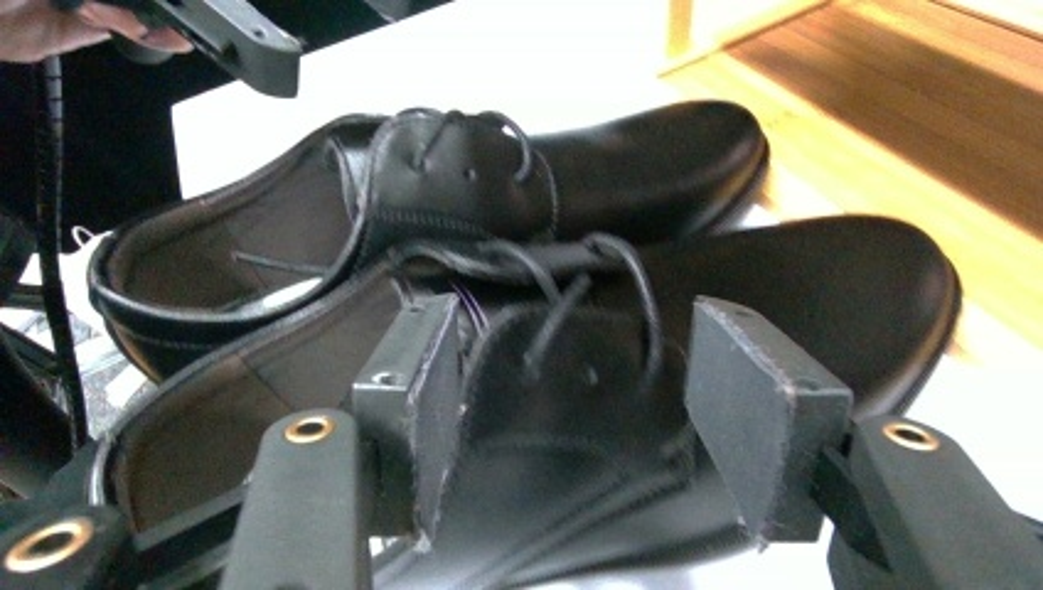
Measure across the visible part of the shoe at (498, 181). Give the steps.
Physical span: about 27.0 cm
Edges: (92, 292), (750, 114)
Apparent span = sqrt((750 - 92)^2 + (292 - 114)^2) = 682 px
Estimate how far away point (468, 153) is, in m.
0.189
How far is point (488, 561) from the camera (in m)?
0.136
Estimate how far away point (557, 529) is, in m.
0.139
